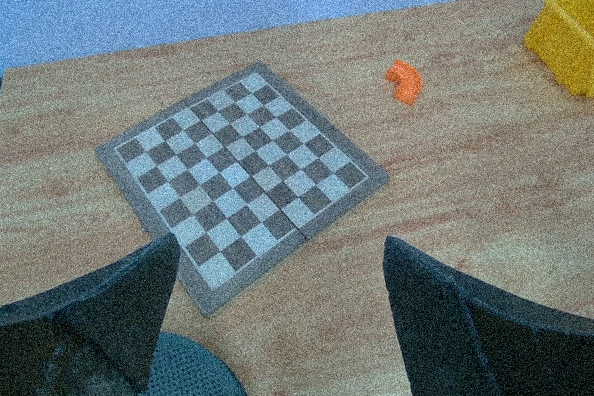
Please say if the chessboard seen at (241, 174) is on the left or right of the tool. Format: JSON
{"answer": "left"}
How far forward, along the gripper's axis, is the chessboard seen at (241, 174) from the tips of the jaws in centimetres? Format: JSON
{"answer_cm": 24.1}
